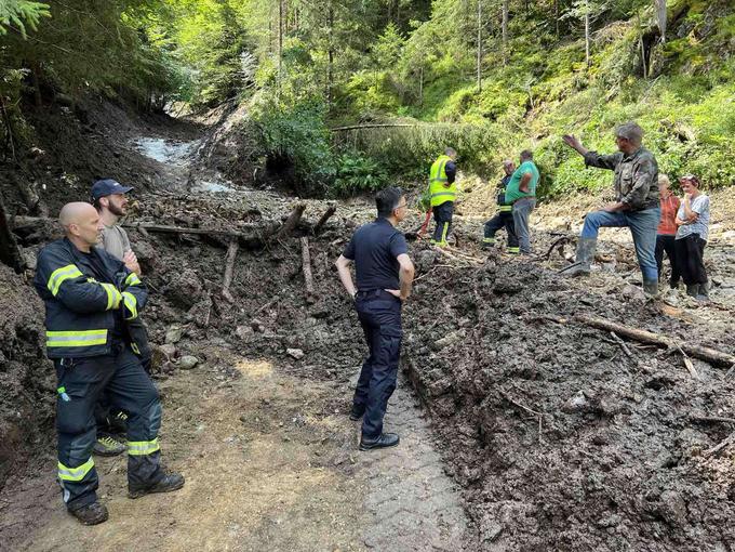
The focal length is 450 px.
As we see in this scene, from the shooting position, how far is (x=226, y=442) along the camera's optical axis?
4227 millimetres

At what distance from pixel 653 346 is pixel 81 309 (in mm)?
4455

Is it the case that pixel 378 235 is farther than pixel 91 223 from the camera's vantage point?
Yes

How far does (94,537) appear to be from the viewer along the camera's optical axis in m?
3.04

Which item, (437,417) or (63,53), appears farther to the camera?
(63,53)

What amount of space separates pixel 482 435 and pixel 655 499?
145cm

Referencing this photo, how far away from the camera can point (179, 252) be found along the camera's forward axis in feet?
24.6

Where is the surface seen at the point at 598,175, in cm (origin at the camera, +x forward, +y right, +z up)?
(1338, 683, 296)

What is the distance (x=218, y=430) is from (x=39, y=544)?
5.31 feet

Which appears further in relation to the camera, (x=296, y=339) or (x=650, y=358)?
(x=296, y=339)

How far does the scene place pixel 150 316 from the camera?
6.27 metres

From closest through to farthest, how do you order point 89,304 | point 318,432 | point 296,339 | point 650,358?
point 89,304, point 650,358, point 318,432, point 296,339

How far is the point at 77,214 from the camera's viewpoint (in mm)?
3121

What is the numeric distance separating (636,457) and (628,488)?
252mm

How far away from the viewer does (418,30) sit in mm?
20312

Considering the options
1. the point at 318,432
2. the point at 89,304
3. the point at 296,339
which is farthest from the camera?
the point at 296,339

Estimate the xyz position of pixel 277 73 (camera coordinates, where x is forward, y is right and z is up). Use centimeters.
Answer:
(2009, -401, 902)

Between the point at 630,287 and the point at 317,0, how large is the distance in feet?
63.9

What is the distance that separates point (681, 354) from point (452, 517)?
229 centimetres

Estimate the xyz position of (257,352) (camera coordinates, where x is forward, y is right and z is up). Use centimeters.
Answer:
(621, -151, -105)

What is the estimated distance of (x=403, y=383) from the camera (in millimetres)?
5336

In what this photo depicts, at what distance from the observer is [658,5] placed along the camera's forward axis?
563 inches

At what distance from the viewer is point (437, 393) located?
4629 millimetres
